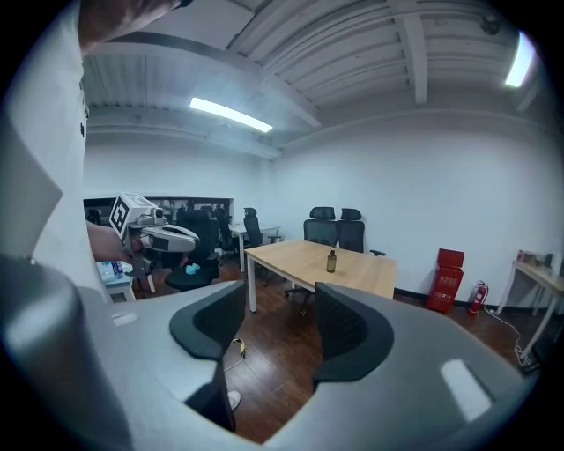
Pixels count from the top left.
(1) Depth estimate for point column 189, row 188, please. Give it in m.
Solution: about 2.22 metres
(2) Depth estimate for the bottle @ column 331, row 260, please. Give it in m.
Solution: about 0.76 metres
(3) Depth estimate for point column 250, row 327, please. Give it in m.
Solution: about 0.99 metres
